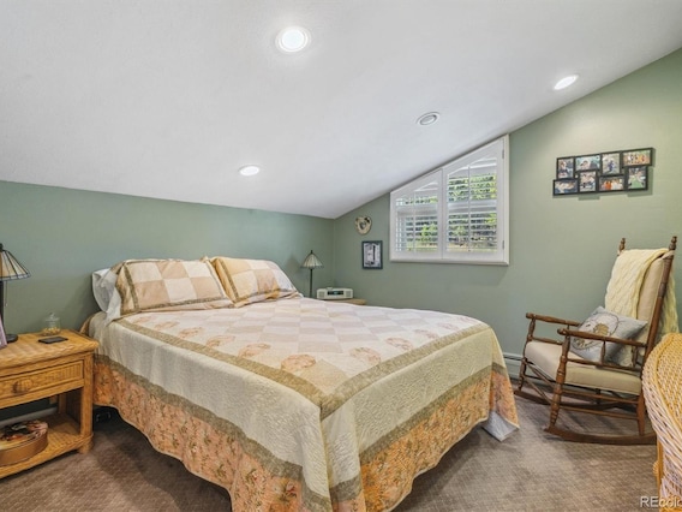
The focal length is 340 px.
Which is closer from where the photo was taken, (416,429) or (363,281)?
(416,429)

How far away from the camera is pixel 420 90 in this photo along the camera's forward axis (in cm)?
231

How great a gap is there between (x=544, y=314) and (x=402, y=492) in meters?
2.38

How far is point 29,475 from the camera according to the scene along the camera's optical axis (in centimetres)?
171

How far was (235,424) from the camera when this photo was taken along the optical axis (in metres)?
1.30

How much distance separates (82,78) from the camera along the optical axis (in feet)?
5.18

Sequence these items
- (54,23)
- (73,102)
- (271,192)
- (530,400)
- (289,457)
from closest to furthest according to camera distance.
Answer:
(289,457) < (54,23) < (73,102) < (530,400) < (271,192)

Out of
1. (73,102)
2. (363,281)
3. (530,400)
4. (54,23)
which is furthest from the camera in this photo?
(363,281)

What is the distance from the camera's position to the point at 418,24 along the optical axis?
179 cm

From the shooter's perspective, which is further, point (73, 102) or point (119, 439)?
point (119, 439)

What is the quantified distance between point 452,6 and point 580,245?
89.1 inches

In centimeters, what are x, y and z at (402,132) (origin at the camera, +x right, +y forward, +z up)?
(50, 280, 100)

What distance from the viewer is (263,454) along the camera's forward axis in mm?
1160

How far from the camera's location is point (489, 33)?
6.43 feet

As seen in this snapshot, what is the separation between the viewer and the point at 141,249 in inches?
106

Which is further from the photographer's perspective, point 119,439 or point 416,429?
point 119,439

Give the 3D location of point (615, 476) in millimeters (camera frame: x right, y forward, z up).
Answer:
(1411, 1793, -1134)

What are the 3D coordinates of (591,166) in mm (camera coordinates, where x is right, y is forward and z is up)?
(2104, 2925, 754)

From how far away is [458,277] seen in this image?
354 centimetres

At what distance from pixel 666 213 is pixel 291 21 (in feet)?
9.97

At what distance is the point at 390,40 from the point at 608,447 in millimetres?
2666

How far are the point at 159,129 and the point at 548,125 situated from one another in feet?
10.4

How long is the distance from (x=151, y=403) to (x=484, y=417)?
1.85 m
